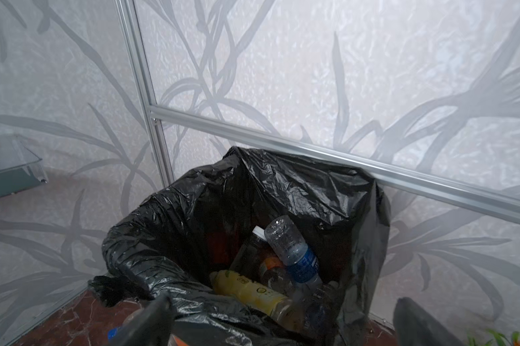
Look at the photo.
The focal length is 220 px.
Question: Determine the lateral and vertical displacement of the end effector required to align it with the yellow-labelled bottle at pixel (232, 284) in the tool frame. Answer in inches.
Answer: left: 3.1 inches; down: 9.0 inches

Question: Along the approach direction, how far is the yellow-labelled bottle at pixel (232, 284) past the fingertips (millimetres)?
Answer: 201 millimetres

